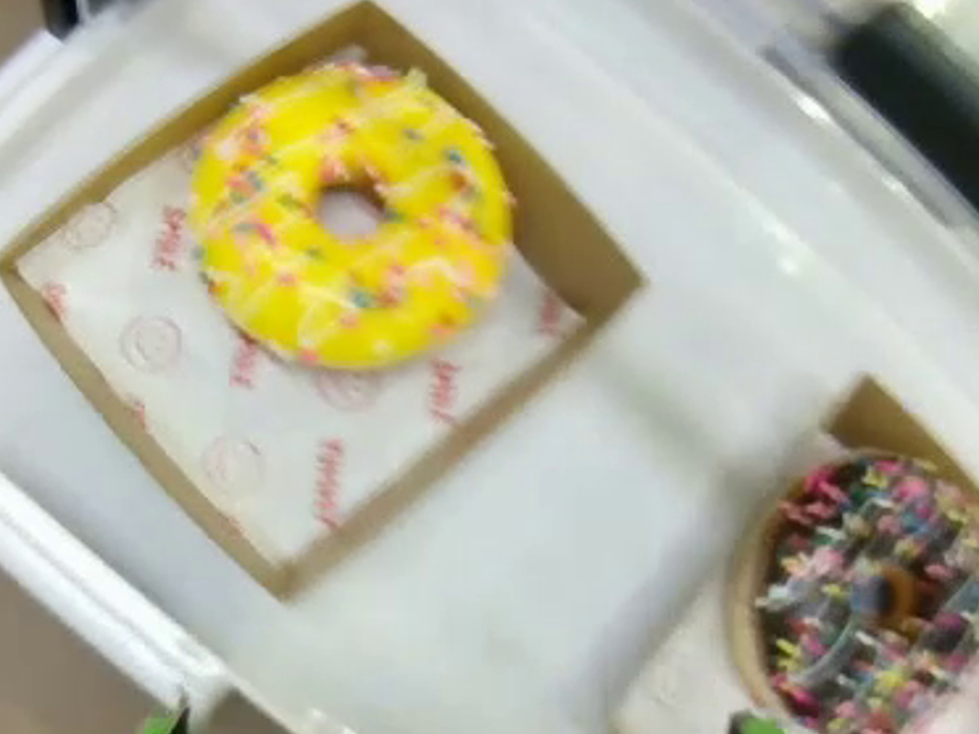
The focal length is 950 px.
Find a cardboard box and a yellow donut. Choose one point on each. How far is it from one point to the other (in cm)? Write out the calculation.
Cardboard box: pixel (564, 243), depth ≈ 28.2 cm
Yellow donut: pixel (372, 298), depth ≈ 25.4 cm
Difference in the image plane ≈ 6.0 cm
Depth difference = 28.2 - 25.4 = 2.8 cm
Distance = √(difference in the image plane² + depth difference²) = √(6.0² + 2.8²) = 6.6 cm
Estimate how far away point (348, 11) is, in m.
0.270
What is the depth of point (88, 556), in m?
0.245
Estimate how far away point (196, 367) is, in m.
0.274
